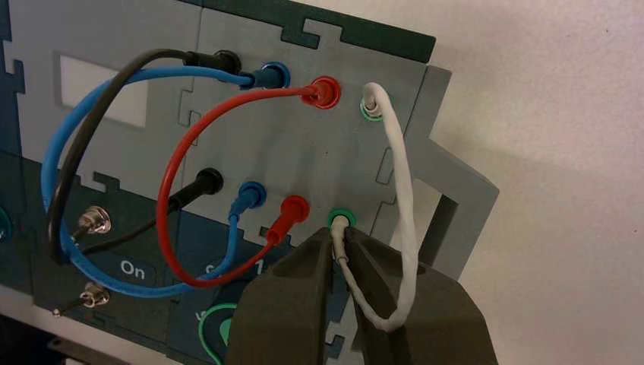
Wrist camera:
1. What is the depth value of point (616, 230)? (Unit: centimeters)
It's 21.6 cm away.
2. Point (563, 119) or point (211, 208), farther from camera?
It's point (563, 119).
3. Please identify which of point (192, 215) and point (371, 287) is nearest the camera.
Point (371, 287) is closer.
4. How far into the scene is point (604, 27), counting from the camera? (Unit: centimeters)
18.6 cm.
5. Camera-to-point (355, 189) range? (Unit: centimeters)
I'd estimate 15.1 cm.
